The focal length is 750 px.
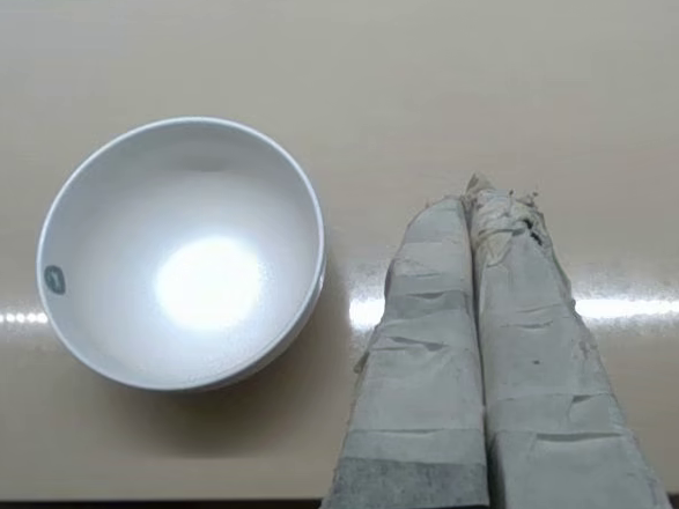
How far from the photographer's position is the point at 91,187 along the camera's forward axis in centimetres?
33.1

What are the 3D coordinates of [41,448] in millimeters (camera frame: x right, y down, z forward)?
(-130, 86, 342)

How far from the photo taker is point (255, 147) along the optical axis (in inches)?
13.21

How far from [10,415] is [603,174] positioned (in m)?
0.301

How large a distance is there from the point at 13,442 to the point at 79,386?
0.036 meters

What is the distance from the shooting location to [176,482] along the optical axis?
0.333 m

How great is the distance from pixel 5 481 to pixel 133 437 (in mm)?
57

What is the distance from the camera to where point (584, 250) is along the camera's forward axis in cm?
35.5

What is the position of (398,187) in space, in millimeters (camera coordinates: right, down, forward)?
(30, -33, 371)

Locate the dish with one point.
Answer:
(182,255)

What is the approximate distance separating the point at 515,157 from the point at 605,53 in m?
0.081

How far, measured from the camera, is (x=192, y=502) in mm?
335

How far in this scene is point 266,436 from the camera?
0.337 metres

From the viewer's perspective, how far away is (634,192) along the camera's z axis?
1.188 feet

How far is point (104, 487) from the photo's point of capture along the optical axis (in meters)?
0.334
